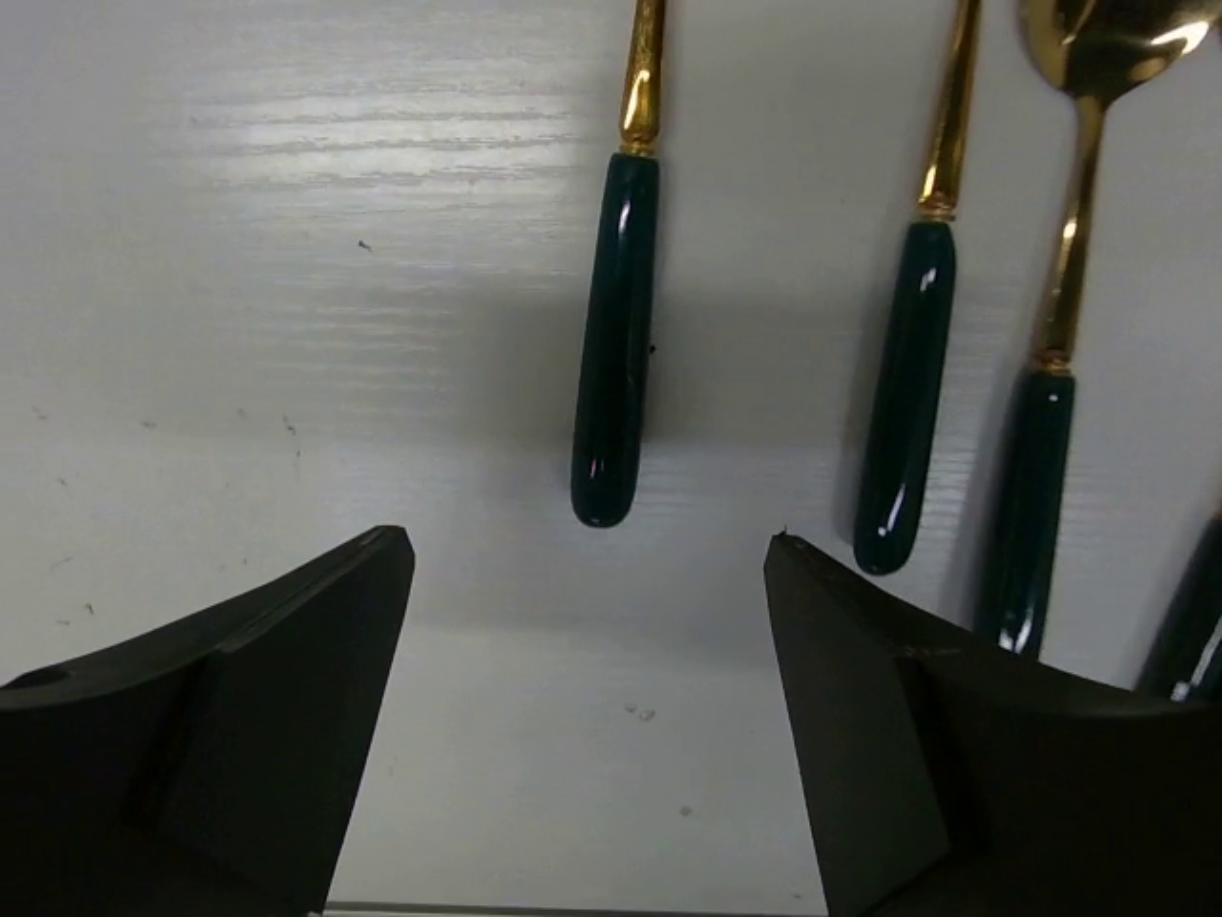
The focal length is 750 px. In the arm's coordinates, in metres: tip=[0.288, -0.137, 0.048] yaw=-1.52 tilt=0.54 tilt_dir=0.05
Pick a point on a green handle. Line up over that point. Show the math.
Green handle: at (621, 291)
Where the gripper would land: (586, 496)
Gap right in the picture ≈ 0.007 m
Gap up in the picture ≈ 0.047 m
Picture right, in the arm's axes = (cos(yaw), sin(yaw)) = (cos(-1.52), sin(-1.52)) = (0.051, -0.999)
Picture up, in the arm's axes = (-sin(yaw), cos(yaw)) = (0.999, 0.051)
Move = gap right × picture right + gap up × picture up = 0.007 × (0.051, -0.999) + 0.047 × (0.999, 0.051) = (0.047, -0.005) m
Target = tip + move = (0.288, -0.137) + (0.047, -0.005) = (0.335, -0.142) m
Distance to move = √(0.047² + (-0.005)²) = 0.047 m
Lined up before the move (within 0.02 m)? 0.047 ≥ 0.02, so no
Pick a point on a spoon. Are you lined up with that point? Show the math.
Spoon: at (1096, 48)
Where the gripper would land: (586, 496)
Gap right in the picture ≈ 0.096 m
Gap up in the picture ≈ 0.092 m
Picture right, in the arm's axes = (cos(yaw), sin(yaw)) = (cos(-1.52), sin(-1.52)) = (0.051, -0.999)
Picture up, in the arm's axes = (-sin(yaw), cos(yaw)) = (0.999, 0.051)
Move = gap right × picture right + gap up × picture up = 0.096 × (0.051, -0.999) + 0.092 × (0.999, 0.051) = (0.097, -0.091) m
Target = tip + move = (0.288, -0.137) + (0.097, -0.091) = (0.385, -0.228) m
Distance to move = √(0.097² + (-0.091)²) = 0.133 m
Lined up (within 0.02 m)? 0.133 ≥ 0.02, so no
